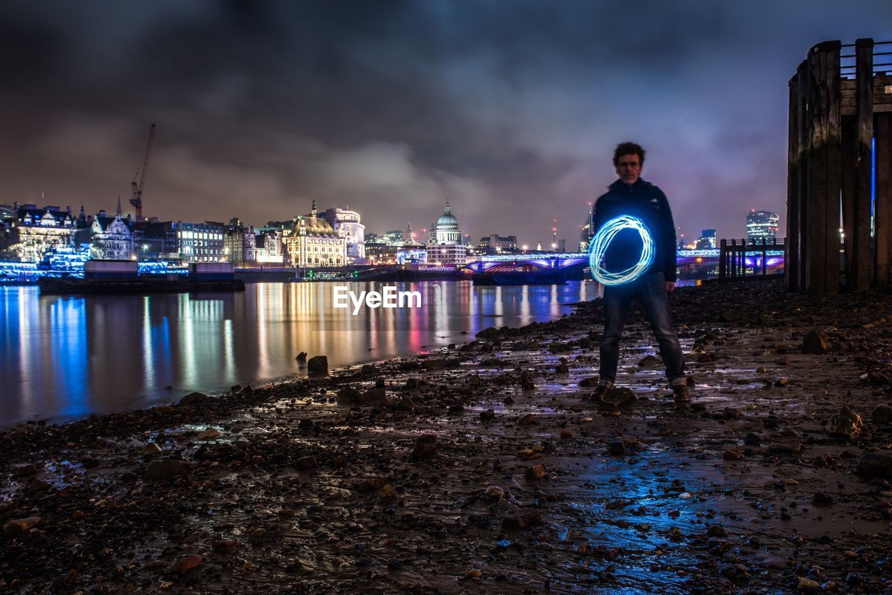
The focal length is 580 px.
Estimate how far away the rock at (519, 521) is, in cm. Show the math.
Edge pixels: (501, 522), (541, 517)
Physical span ~ 26.4 cm
Span in the image = sqrt((541 - 501)**2 + (522 - 517)**2) = 40 px
Distance = focal length * physical span / span in the image = 580 * 26.4 / 40 = 382.8 cm
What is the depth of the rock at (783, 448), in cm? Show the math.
Edge pixels: (767, 448), (803, 447)
Physical span ~ 30.8 cm
Span in the image = sqrt((803 - 767)**2 + (448 - 447)**2) = 36 px
Distance = focal length * physical span / span in the image = 580 * 30.8 / 36 = 496.2 cm
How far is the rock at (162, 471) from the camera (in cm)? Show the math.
Edge pixels: (145, 471), (185, 467)
Physical span ~ 37.3 cm
Span in the image = sqrt((185 - 145)**2 + (471 - 467)**2) = 40 px
Distance = focal length * physical span / span in the image = 580 * 37.3 / 40 = 540.9 cm
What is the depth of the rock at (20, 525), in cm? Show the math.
Edge pixels: (3, 528), (41, 520)
Physical span ~ 28.4 cm
Span in the image = sqrt((41 - 3)**2 + (528 - 520)**2) = 39 px
Distance = focal length * physical span / span in the image = 580 * 28.4 / 39 = 422.4 cm
